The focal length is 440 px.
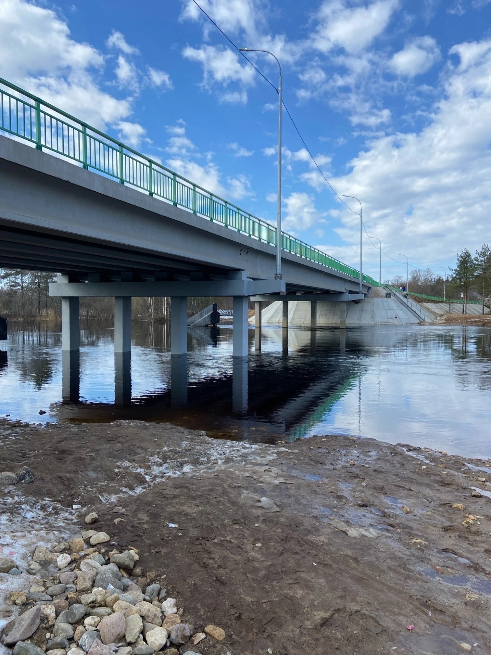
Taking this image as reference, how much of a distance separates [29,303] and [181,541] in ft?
278

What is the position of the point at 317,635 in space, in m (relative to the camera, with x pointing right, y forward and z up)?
(0.56, 3.40, -2.39)

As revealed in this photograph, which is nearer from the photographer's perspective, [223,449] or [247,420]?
[223,449]

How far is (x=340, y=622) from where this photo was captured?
140 inches

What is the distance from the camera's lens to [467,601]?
3973mm

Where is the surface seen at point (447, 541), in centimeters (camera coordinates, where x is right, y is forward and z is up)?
(236, 513, -250)

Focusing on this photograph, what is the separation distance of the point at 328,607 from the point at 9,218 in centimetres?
1002

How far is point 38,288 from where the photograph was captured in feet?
242

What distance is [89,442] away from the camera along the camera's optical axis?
8297mm

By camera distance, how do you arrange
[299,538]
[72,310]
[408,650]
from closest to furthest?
1. [408,650]
2. [299,538]
3. [72,310]

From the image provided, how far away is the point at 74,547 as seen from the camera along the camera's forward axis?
4.38 meters

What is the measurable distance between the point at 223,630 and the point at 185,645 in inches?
12.0

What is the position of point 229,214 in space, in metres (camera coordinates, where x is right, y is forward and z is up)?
(-0.78, 21.69, 5.55)

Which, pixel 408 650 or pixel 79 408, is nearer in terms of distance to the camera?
pixel 408 650

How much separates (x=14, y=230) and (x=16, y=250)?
147 inches

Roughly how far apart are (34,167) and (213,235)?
10.9 metres

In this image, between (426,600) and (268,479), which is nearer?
(426,600)

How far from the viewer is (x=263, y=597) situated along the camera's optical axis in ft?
12.6

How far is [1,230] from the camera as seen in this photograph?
1288 cm

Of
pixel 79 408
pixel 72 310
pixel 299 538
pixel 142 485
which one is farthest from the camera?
pixel 72 310

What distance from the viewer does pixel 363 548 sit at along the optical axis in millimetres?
4848

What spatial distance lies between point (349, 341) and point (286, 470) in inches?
1320

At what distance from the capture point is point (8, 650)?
299 centimetres
